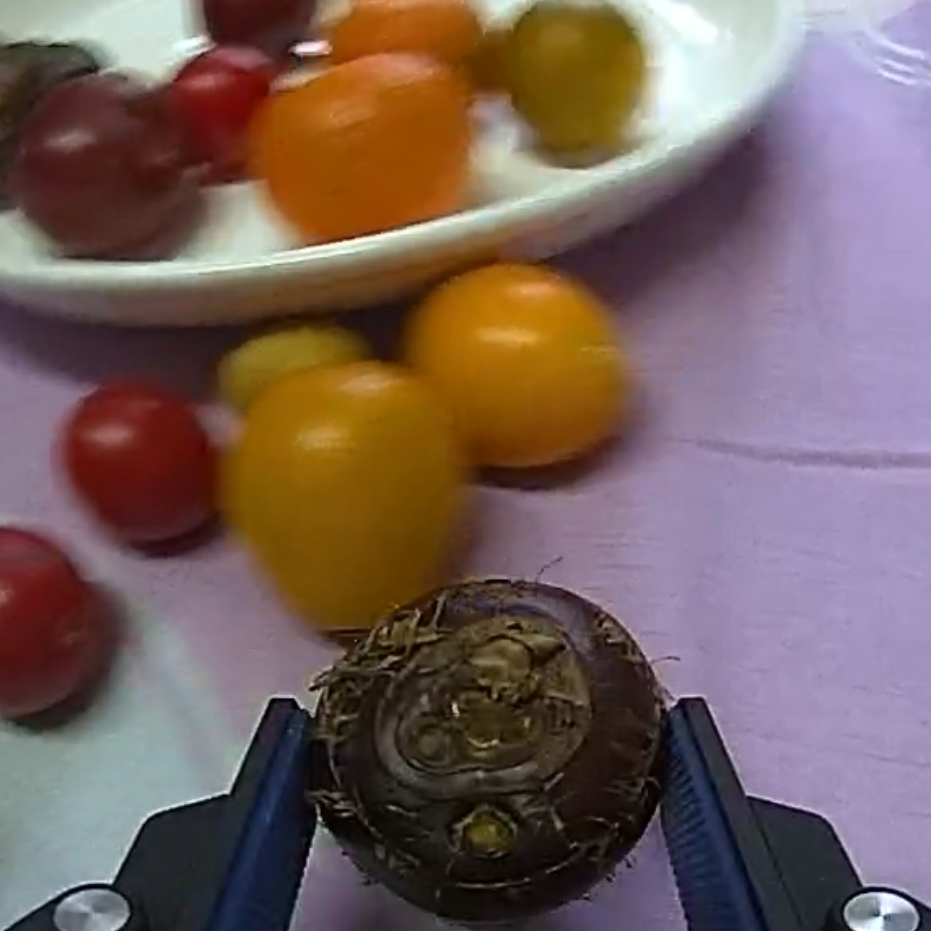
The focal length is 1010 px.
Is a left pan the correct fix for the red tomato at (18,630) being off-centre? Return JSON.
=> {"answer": "yes"}
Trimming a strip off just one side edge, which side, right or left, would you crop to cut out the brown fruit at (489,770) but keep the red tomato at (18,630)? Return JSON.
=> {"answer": "right"}
